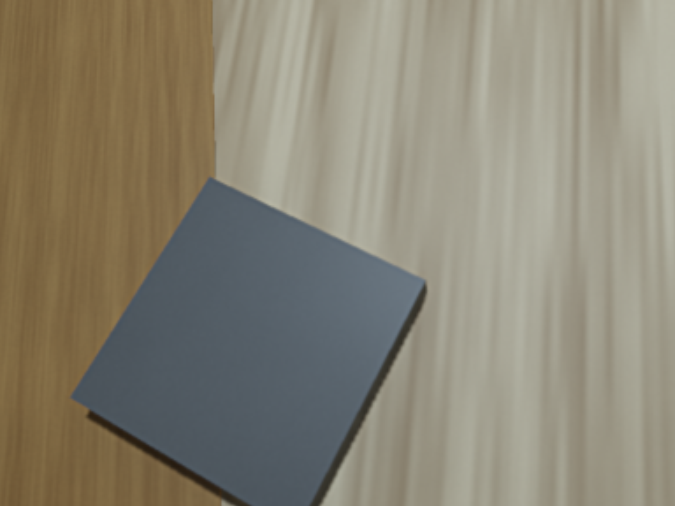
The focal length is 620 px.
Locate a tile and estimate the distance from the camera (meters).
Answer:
(254, 350), 0.126 meters

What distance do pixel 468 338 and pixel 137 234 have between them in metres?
0.079

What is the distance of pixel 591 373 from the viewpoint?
0.122 metres

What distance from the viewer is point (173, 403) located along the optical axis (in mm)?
126

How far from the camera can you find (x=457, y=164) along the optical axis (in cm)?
14.1

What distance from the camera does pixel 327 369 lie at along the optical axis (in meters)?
0.122

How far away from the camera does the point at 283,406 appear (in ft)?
0.398

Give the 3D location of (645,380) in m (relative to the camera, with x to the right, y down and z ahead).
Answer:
(0.062, 0.026, 0.120)

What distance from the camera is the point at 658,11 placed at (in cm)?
14.3

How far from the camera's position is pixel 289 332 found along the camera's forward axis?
12.5 centimetres

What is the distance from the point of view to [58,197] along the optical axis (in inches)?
6.11

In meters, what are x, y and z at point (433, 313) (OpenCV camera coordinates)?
(0.021, 0.013, 0.132)

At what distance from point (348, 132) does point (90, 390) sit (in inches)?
3.06
